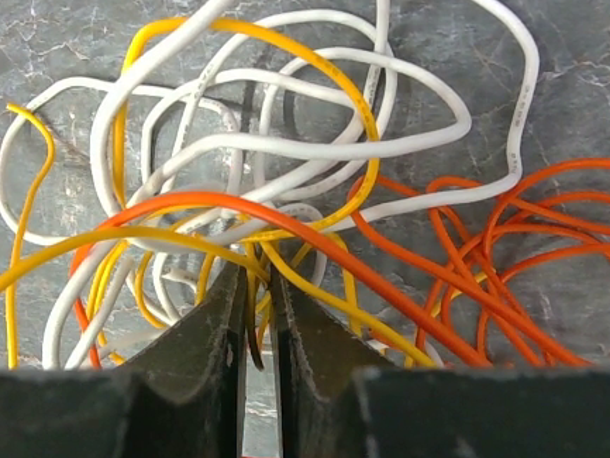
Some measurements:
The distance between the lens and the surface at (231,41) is 138 millimetres.
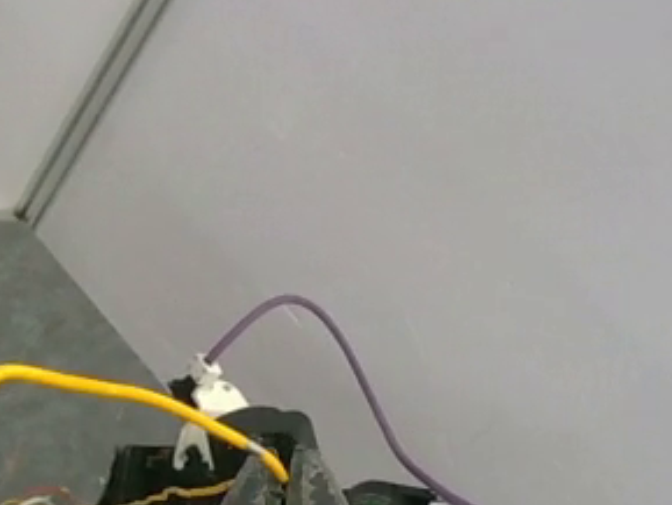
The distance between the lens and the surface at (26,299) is 1036 millimetres.
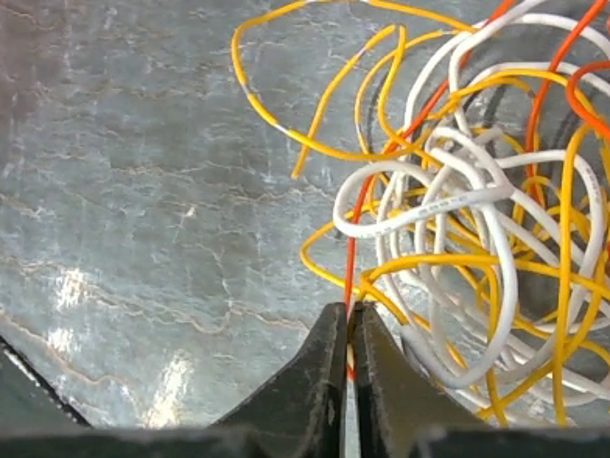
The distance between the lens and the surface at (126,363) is 280 millimetres.
